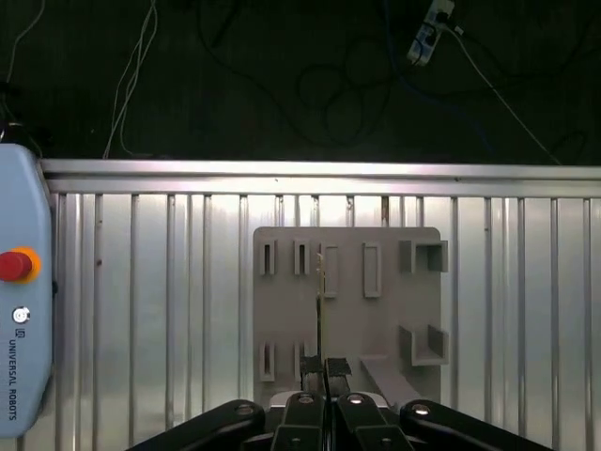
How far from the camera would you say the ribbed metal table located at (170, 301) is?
0.408 m
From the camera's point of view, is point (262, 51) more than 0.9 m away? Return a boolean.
true
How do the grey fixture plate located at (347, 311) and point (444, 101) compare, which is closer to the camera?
the grey fixture plate located at (347, 311)
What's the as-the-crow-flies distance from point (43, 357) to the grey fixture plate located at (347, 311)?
0.315 m
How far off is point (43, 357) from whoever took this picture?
0.369 m
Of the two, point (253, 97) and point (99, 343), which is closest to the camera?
point (99, 343)
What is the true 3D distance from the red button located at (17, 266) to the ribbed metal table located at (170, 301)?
0.146 m
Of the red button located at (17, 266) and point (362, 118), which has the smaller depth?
the red button located at (17, 266)
